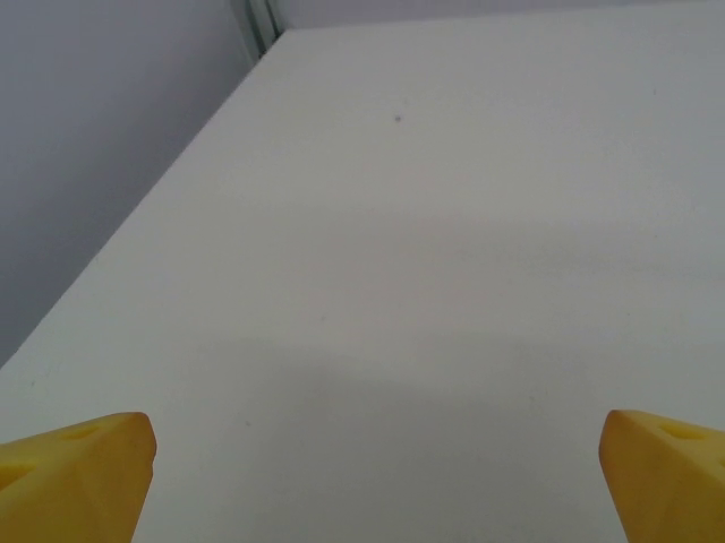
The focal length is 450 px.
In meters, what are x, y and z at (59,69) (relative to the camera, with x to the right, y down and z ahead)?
(-0.183, -0.123, 0.268)

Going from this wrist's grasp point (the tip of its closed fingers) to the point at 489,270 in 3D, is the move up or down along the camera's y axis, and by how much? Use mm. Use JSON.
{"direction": "up", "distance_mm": 35}

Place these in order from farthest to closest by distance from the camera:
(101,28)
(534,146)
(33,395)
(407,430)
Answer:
(101,28)
(534,146)
(33,395)
(407,430)

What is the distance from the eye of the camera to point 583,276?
7.50 inches

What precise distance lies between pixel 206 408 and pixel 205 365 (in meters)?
0.02

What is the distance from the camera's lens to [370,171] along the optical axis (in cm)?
25.3

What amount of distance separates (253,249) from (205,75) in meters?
0.22

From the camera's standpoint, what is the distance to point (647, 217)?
0.669 ft

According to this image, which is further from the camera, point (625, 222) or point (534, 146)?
point (534, 146)

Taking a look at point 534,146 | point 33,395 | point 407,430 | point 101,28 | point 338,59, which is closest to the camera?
point 407,430

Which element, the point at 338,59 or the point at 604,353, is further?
the point at 338,59

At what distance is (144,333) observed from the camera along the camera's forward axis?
20.5 centimetres

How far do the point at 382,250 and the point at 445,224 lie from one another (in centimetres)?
3.5

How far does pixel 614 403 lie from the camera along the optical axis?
0.512ft

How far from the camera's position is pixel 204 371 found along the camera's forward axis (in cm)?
18.6

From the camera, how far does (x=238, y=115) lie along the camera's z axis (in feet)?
1.03

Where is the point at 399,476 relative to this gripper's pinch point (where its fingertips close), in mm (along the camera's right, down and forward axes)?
(12, 36, 60)

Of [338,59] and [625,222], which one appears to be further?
[338,59]

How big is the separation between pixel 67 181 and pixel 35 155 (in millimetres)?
24

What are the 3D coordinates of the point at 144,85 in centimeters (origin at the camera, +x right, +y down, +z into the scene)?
(-15.7, -13.6, 32.1)

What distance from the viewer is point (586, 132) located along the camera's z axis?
0.793 feet

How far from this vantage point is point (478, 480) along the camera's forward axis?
14.8cm

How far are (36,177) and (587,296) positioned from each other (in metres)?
0.32

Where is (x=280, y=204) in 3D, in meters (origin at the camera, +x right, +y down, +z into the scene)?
(-0.044, -0.038, 0.249)

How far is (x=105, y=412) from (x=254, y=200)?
131mm

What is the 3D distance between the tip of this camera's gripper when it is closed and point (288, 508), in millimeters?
81

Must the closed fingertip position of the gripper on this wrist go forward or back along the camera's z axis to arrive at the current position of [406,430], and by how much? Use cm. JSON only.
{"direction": "forward", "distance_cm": 6.9}
